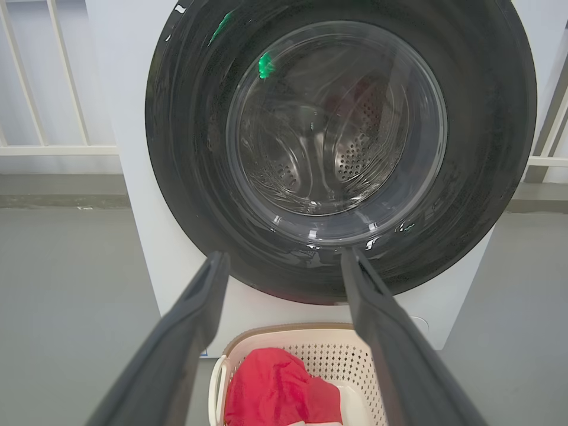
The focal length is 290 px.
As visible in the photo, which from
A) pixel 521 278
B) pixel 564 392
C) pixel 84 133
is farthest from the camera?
pixel 84 133

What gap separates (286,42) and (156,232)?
326 mm

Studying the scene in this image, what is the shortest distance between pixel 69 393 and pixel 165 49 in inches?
23.32

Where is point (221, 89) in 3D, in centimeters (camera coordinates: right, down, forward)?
(-7.5, -14.9, 35.0)

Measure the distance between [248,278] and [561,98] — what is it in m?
1.388

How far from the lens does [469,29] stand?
0.283 metres

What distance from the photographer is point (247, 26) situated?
308 millimetres

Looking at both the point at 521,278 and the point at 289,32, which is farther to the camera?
the point at 521,278

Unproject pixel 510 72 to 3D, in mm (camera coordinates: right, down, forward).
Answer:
(240, -149, 294)

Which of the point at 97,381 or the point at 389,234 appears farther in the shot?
the point at 97,381

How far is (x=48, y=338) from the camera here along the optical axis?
2.001 ft

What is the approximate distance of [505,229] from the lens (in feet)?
3.420

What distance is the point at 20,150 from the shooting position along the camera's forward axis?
1.111 m

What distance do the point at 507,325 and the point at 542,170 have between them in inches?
35.38

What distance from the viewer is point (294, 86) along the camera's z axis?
14.80 inches

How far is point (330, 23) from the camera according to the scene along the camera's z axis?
1.030ft

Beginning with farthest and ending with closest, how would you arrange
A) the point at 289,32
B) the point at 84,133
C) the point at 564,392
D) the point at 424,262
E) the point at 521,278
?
the point at 84,133 → the point at 521,278 → the point at 564,392 → the point at 424,262 → the point at 289,32

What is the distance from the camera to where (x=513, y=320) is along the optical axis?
0.693 metres

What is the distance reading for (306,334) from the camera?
538 millimetres

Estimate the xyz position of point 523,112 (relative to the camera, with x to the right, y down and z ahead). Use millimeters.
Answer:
(266, -112, 309)

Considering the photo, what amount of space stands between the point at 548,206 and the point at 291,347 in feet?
4.103

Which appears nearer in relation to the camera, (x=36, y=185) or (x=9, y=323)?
(x=9, y=323)

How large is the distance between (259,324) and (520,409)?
0.512 m
